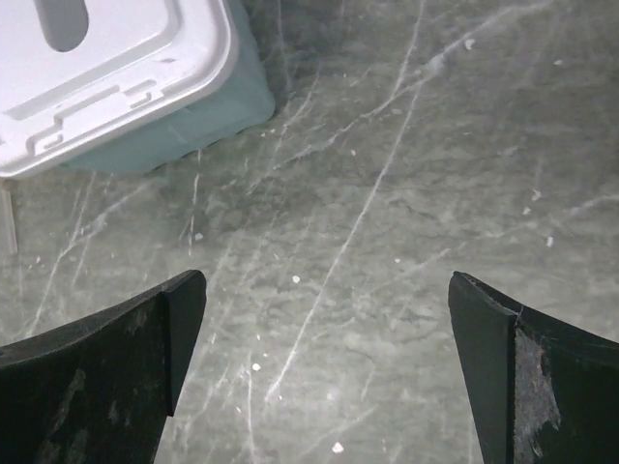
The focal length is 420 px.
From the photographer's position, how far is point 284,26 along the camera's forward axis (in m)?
0.417

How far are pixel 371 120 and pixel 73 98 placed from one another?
9.30 inches

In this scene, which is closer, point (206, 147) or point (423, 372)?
point (423, 372)

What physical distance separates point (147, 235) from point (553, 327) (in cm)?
42.9

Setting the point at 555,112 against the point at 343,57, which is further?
the point at 343,57

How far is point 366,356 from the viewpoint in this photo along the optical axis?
1.248 feet

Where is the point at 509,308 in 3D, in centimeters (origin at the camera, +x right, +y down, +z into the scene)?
(4.9, 1.9, 10.0)

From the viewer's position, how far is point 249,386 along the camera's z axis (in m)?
0.414

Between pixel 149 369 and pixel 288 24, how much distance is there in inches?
15.32

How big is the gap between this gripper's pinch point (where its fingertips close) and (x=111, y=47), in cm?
23.4

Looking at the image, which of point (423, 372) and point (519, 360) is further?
point (423, 372)

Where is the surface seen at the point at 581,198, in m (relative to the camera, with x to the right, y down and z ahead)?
(0.227, -0.028, 0.330)

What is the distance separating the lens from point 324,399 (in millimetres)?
390

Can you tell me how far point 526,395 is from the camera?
83 mm

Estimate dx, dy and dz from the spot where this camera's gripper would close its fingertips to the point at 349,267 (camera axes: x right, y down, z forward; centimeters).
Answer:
(3.2, 1.5, 23.9)

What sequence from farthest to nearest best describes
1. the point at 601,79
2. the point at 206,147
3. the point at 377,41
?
the point at 206,147, the point at 377,41, the point at 601,79

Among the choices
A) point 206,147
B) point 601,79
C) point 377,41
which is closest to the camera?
point 601,79

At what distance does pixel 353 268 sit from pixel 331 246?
2.9cm

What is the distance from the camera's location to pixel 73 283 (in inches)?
18.94

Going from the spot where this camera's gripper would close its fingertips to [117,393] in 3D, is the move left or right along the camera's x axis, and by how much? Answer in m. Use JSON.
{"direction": "left", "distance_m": 0.048}

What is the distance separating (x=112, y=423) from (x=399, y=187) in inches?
12.61

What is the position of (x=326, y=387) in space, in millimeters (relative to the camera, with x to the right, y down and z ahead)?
(16, 144, 390)

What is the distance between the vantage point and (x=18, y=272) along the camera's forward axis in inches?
19.88

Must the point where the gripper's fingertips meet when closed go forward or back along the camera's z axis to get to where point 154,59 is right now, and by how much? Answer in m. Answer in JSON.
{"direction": "forward", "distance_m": 0.126}

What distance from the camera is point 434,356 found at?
1.187 feet

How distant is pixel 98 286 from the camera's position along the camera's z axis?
0.471m

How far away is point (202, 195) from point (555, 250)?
13.16 inches
